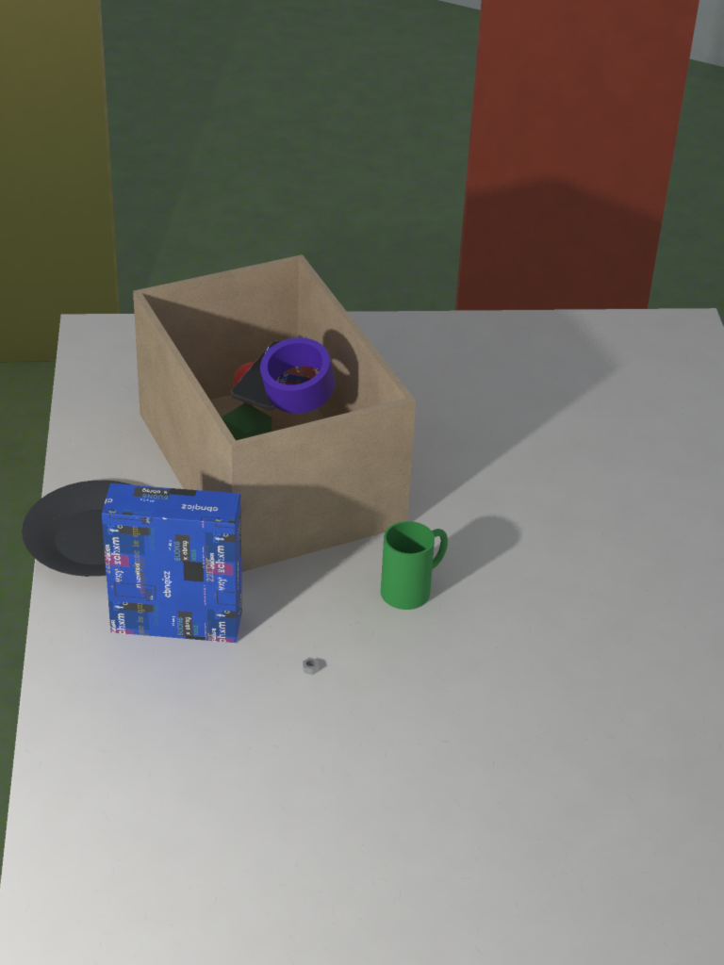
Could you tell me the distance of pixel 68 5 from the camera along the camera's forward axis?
3682 mm

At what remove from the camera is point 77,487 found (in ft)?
8.136

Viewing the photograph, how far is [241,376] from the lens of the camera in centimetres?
254.9

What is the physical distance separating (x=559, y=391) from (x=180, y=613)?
0.776 meters

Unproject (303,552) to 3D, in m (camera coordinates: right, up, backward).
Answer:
(-0.080, -0.096, -2.416)

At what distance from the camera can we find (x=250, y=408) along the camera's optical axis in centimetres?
257.5

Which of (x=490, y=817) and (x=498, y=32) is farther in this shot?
(x=498, y=32)

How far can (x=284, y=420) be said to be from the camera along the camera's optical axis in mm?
2641

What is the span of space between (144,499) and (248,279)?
0.509 meters

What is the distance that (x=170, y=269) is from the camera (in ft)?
15.054

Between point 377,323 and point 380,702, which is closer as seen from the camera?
point 380,702

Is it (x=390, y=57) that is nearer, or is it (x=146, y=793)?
(x=146, y=793)

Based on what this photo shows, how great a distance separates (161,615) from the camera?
7.422 ft

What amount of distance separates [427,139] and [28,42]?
1.692m

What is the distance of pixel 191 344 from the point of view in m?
2.594

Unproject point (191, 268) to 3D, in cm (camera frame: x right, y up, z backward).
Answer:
(-44.2, 55.7, -459.9)

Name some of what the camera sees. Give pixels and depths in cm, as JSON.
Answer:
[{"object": "box", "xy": [173, 562], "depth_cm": 220.1}]

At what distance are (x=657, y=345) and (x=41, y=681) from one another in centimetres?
116.5
